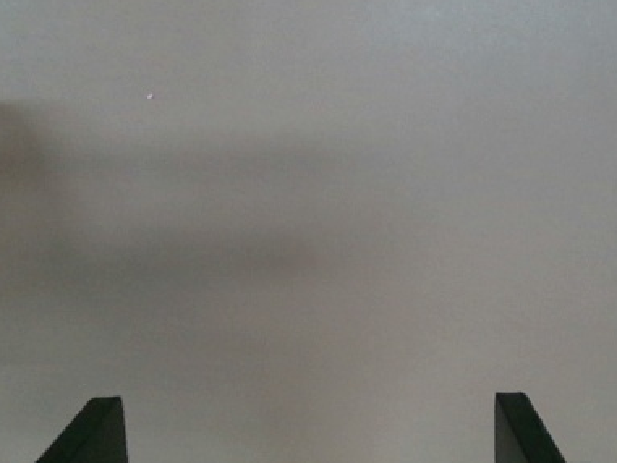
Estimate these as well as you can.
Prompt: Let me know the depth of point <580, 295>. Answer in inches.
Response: It's about 24.1 inches away.

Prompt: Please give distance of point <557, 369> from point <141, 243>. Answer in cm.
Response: Estimated: 44.2 centimeters.

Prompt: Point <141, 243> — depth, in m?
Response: It's 0.646 meters away.

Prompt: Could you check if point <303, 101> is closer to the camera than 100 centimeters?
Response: Yes

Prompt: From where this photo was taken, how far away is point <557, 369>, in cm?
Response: I'd estimate 63.7 centimeters.

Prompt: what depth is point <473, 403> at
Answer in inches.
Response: 25.9 inches from the camera.

